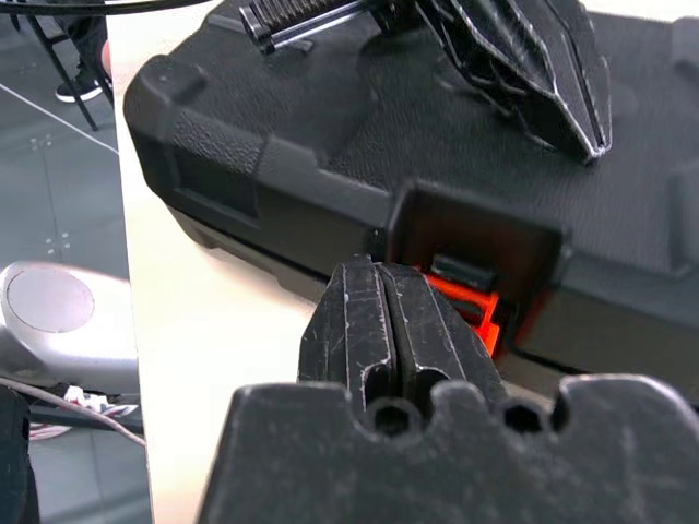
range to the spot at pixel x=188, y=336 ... 160 mm.
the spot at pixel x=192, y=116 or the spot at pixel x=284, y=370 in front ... The spot at pixel x=192, y=116.
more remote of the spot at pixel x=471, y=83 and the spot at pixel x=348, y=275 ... The spot at pixel x=471, y=83.
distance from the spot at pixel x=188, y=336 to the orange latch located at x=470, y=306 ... 103 mm.
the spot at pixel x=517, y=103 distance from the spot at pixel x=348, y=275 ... 70 mm.
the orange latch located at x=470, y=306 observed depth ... 119 mm.
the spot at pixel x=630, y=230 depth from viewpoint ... 100 mm.
